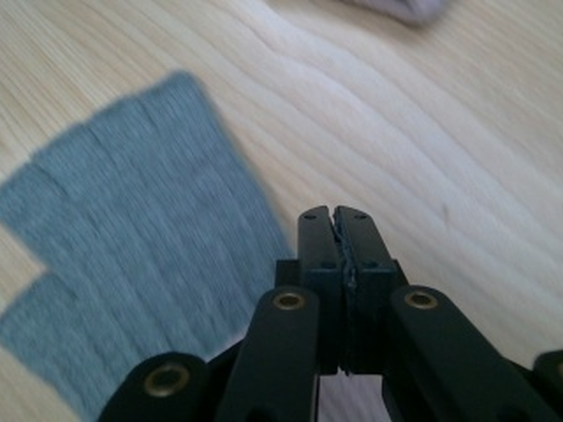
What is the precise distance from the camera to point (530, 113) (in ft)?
0.47

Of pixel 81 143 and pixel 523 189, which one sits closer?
pixel 523 189

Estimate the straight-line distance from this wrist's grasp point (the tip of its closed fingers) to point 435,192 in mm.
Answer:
56

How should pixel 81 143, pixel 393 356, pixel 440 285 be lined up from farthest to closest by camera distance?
pixel 81 143 > pixel 440 285 > pixel 393 356

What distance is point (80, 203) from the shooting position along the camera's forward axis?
0.509ft

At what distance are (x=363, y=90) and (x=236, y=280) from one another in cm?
9.0

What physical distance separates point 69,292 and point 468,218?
15.4 cm

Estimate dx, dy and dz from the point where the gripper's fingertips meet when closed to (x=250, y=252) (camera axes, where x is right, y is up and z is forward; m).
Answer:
(-0.026, -0.009, 0.034)

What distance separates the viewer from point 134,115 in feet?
0.53

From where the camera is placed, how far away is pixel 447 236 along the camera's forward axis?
0.457ft

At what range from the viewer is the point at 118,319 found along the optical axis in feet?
0.48

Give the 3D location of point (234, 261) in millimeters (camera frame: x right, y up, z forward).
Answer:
(-17, -19, 145)

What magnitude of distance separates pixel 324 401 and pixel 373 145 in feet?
0.32

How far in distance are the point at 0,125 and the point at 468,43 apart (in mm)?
198

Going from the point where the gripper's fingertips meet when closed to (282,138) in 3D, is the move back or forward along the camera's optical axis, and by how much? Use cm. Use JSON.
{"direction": "forward", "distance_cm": 4.1}

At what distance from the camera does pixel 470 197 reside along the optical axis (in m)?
0.14

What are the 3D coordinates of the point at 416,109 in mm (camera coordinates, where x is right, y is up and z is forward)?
(54, 40, 149)

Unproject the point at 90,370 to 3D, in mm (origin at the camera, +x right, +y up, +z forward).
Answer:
(-70, -58, 143)

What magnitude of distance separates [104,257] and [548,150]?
175 mm

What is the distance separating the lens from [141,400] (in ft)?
0.17

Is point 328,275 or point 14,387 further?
point 14,387

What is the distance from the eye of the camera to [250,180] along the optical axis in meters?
0.15

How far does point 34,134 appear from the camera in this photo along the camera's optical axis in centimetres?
16.4

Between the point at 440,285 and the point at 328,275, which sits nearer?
the point at 328,275

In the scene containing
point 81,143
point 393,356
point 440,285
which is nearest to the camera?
point 393,356

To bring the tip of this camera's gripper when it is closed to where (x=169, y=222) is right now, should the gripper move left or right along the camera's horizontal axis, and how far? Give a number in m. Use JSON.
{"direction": "left", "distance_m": 0.057}

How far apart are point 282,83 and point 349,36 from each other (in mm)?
35
